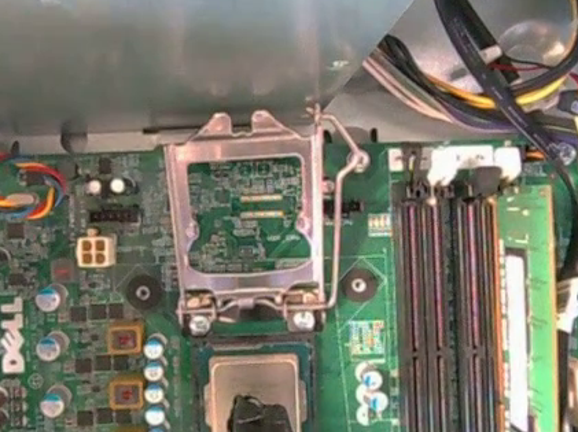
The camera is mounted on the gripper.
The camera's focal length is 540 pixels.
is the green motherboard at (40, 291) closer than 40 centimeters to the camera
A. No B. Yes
B. Yes
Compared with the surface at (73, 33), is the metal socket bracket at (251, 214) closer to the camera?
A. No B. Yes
A. No
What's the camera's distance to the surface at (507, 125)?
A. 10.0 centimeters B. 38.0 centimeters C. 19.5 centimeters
C. 19.5 centimeters
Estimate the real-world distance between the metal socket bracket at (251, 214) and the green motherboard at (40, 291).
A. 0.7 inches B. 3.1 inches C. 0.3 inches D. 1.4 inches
B. 3.1 inches
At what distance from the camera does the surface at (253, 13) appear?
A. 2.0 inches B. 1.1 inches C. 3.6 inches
C. 3.6 inches
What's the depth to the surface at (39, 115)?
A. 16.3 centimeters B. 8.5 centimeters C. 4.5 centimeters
A. 16.3 centimeters
